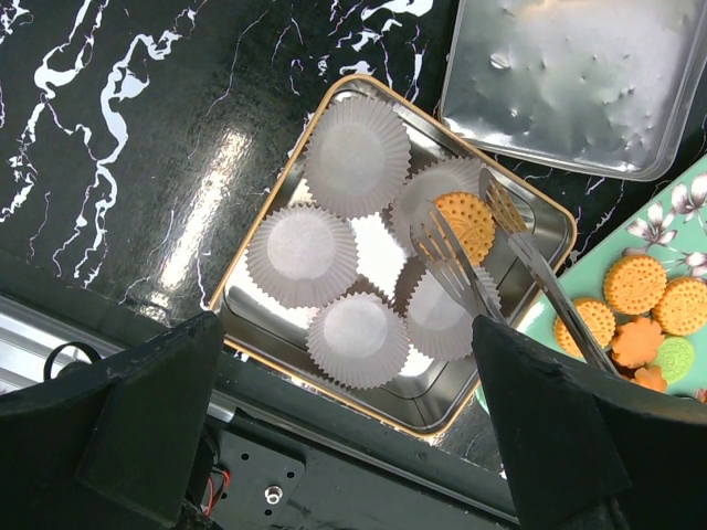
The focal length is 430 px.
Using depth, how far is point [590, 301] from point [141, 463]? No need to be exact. The distance is about 335 millimetres.
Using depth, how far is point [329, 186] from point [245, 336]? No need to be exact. The distance is about 118 millimetres.
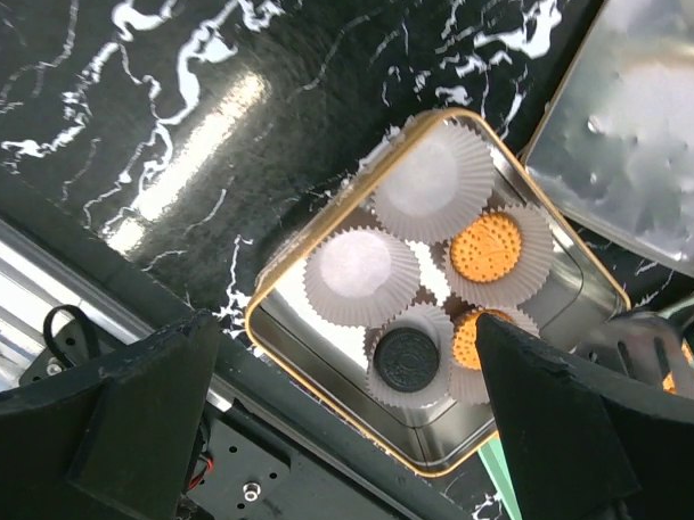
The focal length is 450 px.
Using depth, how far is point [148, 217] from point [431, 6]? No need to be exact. The distance is about 222 millimetres.
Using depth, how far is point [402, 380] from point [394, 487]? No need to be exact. The distance is about 142 millimetres.
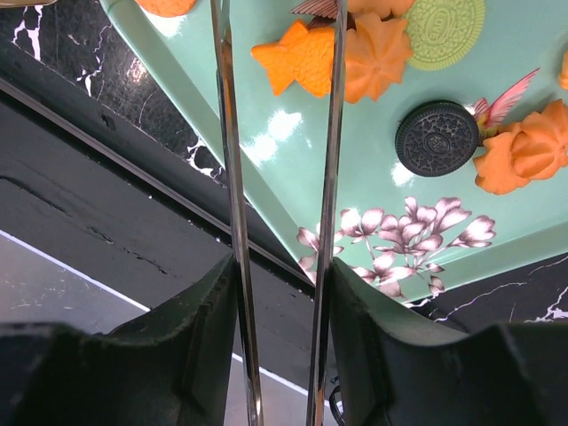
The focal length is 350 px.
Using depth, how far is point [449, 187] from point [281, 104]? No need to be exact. The distance is about 124 millimetres.
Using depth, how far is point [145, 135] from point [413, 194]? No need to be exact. The distance is about 197 millimetres.
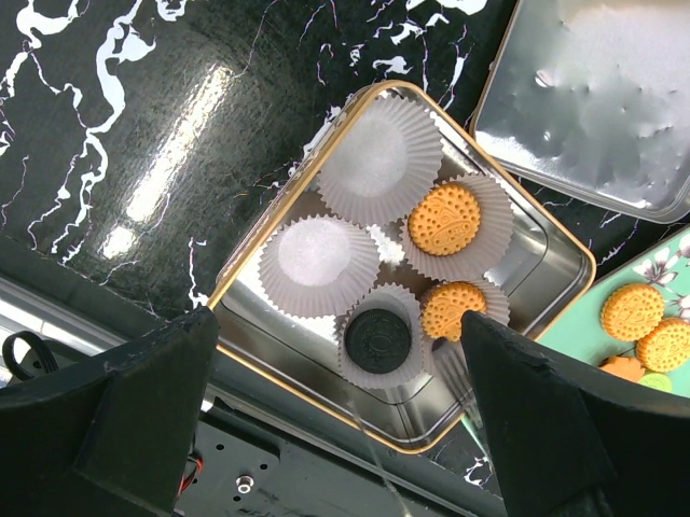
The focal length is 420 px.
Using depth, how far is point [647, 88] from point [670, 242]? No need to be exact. The distance is about 120 millimetres.
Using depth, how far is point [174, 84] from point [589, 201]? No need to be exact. The distance is about 284 millimetres.
